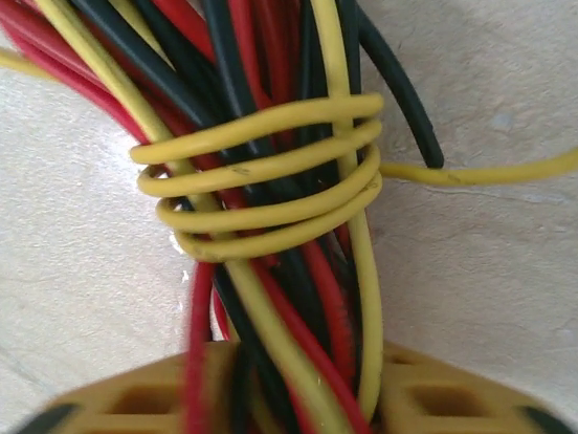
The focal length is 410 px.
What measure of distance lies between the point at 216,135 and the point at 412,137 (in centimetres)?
4.0

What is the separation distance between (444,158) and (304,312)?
0.132 feet

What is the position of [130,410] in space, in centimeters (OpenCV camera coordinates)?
(-2.6, 3.2, 6.9)

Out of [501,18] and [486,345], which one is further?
[486,345]

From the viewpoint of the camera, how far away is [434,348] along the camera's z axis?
96 millimetres

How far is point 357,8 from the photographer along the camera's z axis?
68mm

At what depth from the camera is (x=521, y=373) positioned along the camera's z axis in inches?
3.67

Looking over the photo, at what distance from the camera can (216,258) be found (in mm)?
66

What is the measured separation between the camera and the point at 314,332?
0.074 meters

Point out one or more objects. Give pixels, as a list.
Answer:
- yellow wire (261, 176)
- cables (266, 76)

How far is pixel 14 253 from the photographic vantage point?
0.119 metres

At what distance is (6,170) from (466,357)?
0.125 meters

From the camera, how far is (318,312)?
74 mm

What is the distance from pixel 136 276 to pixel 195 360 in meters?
0.049

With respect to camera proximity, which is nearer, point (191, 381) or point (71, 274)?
point (191, 381)

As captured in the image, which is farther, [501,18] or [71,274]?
[71,274]

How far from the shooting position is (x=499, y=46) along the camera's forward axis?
0.070 metres

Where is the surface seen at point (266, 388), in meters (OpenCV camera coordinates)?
(-0.004, 0.032, 0.078)
